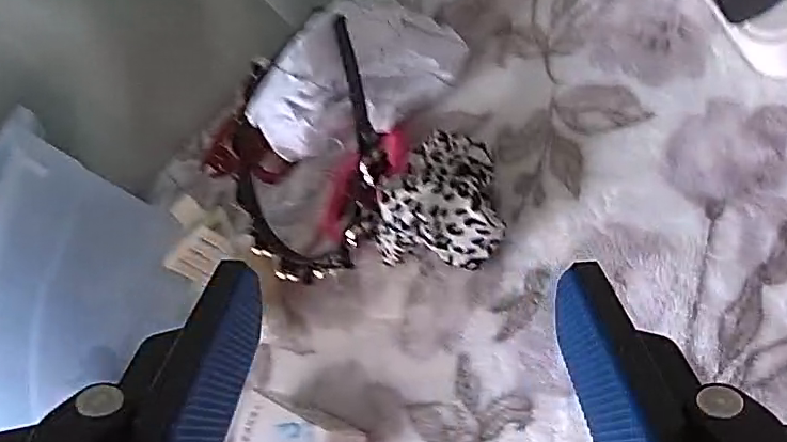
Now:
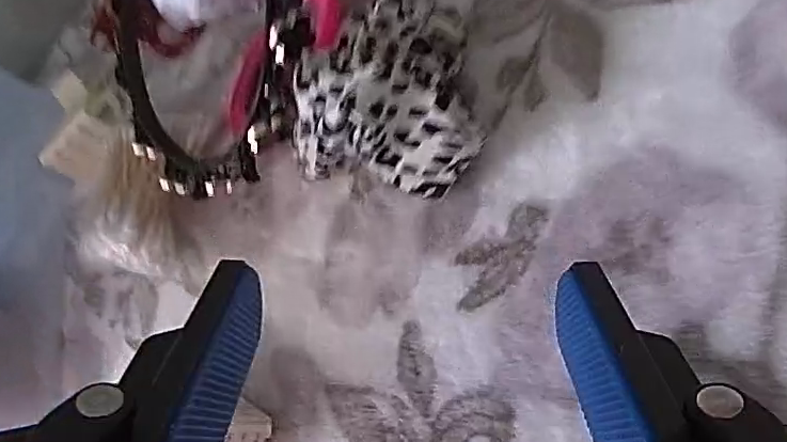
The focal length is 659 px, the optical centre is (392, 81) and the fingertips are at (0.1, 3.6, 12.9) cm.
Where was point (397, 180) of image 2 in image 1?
[450, 259]
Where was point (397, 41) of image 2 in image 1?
[447, 166]
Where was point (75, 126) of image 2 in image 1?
[195, 237]
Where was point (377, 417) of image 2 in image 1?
[442, 421]
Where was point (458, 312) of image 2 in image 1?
[494, 343]
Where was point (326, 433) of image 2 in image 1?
[407, 438]
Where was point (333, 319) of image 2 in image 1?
[410, 359]
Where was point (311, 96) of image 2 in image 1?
[391, 206]
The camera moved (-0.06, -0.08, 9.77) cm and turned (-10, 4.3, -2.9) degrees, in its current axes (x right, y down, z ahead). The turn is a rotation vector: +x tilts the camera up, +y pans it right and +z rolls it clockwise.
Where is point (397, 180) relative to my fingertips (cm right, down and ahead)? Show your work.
In image 1: (450, 259)
Lens distortion: too large to triangulate
Depth by eye ~ 18.8 cm
Right of the camera = (x - centre x) * depth / focal length = (397 - 392) * 18.8 / 659 = 0.1 cm
Down from the camera = (y - centre y) * depth / focal length = (180 - 81) * 18.8 / 659 = 2.8 cm
From the fingertips = (right, down, depth) - fingertips = (0.1, 2.8, 18.8) - (0.1, 3.6, 12.9) = (0.0, -0.8, 5.9) cm
Between the fingers? no
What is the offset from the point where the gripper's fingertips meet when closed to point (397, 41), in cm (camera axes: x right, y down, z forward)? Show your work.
In image 1: (447, 166)
Lens distortion: too large to triangulate
Depth by eye ~ 18.9 cm
Right of the camera = (x - centre x) * depth / focal length = (397 - 392) * 18.9 / 659 = 0.1 cm
Down from the camera = (y - centre y) * depth / focal length = (41 - 81) * 18.9 / 659 = -1.1 cm
From the fingertips = (right, down, depth) - fingertips = (0.1, -1.1, 18.9) - (0.1, 3.6, 12.9) = (0.0, -4.7, 6.0) cm
Between the fingers? no
